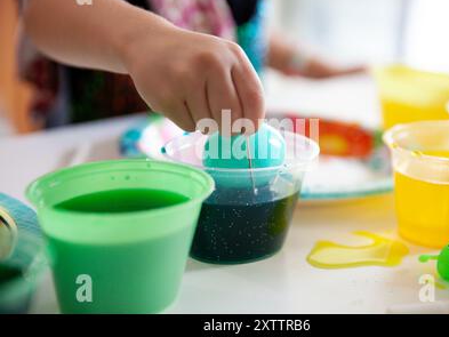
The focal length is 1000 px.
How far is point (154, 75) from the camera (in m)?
0.625
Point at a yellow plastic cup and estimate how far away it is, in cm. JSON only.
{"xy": [414, 94], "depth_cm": 93.7}
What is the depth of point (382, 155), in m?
0.924
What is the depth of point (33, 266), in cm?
61.2
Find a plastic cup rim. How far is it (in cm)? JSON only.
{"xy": [121, 214], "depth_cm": 57.2}
